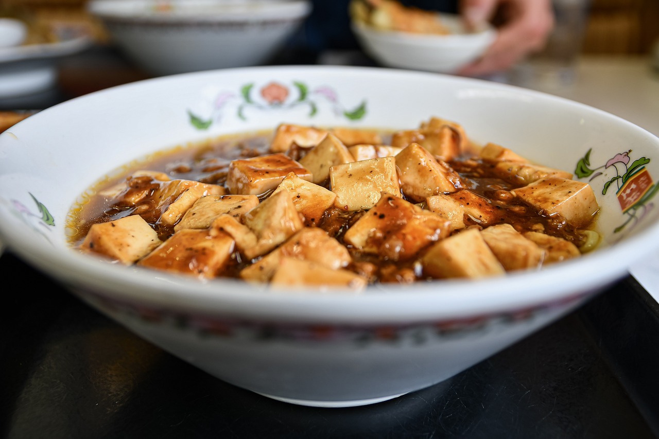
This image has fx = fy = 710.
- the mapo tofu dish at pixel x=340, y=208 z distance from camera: 10 inches
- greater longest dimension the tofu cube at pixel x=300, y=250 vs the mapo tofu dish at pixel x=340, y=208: the mapo tofu dish
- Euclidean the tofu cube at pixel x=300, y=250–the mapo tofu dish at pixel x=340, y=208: 2 inches
